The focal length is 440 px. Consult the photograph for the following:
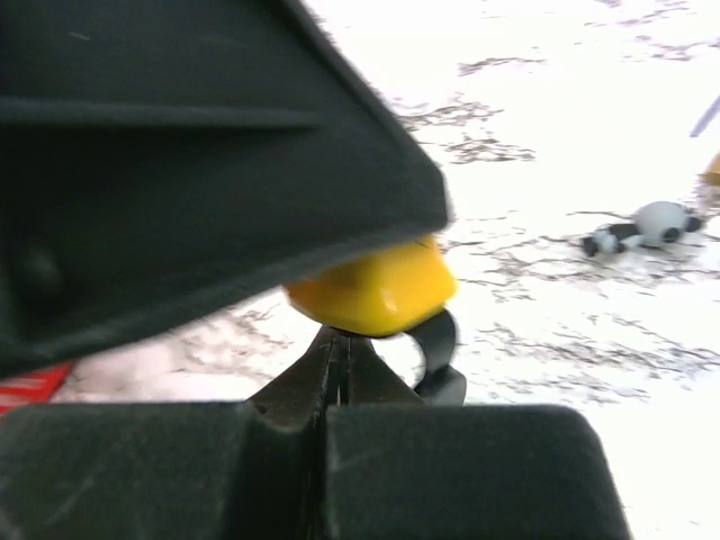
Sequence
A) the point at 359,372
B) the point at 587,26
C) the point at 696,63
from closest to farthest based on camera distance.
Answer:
1. the point at 359,372
2. the point at 696,63
3. the point at 587,26

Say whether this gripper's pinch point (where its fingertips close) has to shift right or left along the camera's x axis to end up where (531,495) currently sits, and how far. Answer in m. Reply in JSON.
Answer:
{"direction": "right", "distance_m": 0.018}

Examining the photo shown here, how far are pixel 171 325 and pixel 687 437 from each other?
25.0 centimetres

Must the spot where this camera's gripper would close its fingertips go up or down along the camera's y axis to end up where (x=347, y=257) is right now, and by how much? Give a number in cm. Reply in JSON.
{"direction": "up", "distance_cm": 2.2}

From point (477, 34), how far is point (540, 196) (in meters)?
0.179

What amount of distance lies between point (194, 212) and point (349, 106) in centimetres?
3.3

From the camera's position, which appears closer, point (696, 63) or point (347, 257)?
point (347, 257)

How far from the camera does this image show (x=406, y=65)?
1.269 ft

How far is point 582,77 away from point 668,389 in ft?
0.752

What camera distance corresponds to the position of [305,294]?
10.6 cm

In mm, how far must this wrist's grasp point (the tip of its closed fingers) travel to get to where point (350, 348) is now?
34

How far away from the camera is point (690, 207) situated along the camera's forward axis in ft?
0.845

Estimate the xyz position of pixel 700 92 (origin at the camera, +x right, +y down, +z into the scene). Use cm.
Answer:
(22.3, -11.9, 28.9)

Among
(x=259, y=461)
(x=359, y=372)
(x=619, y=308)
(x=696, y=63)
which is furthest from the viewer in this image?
(x=696, y=63)

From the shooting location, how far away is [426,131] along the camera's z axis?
34.6 centimetres

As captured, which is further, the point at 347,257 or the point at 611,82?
the point at 611,82

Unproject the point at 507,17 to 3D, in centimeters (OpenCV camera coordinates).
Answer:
(12.5, -22.0, 37.7)

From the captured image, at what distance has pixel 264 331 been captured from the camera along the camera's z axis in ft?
1.013

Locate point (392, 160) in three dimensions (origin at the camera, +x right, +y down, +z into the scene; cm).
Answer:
(0.5, -2.1, 8.2)

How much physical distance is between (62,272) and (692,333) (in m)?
0.275

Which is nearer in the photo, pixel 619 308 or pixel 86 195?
pixel 86 195

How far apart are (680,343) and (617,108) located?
16.9cm

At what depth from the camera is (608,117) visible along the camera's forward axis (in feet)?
0.991

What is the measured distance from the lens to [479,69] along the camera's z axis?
1.179ft

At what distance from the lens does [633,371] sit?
0.751 ft

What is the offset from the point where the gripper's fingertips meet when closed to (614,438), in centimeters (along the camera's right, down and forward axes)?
(13.2, 6.3, 6.9)

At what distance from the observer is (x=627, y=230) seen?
0.246 m
